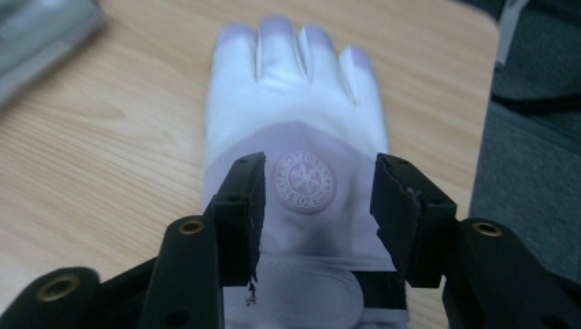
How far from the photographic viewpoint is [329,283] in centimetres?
12.5

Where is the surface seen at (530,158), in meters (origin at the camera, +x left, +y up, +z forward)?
(-0.783, 0.019, 0.960)

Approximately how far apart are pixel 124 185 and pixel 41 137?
0.061 m

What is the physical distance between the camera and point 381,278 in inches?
5.00

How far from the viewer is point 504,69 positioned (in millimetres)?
1103

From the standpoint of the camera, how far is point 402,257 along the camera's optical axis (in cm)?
8.0

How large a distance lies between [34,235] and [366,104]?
19.4 centimetres

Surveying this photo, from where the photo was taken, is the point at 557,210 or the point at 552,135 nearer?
the point at 557,210

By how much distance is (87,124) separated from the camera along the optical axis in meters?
0.185

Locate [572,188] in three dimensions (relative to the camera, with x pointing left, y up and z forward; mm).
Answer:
(-884, -76, 928)

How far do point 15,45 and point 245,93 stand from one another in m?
0.146

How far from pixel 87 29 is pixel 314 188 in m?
0.192

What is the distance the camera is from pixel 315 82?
0.169m

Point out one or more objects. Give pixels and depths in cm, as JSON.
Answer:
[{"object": "round embossed crest", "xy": [299, 170], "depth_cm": 14.1}]

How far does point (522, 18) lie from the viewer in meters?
1.252

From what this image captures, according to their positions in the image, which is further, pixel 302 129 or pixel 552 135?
pixel 552 135

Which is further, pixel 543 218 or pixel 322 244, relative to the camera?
pixel 543 218

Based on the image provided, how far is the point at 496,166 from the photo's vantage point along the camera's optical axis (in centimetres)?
93.2
